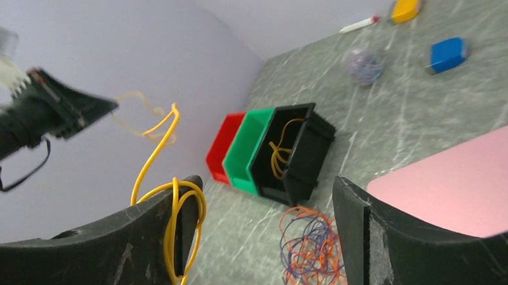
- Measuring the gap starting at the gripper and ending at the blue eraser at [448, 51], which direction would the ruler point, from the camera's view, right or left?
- Right.
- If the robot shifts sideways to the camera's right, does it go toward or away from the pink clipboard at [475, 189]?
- Toward.
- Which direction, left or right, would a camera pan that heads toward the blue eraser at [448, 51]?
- Right.
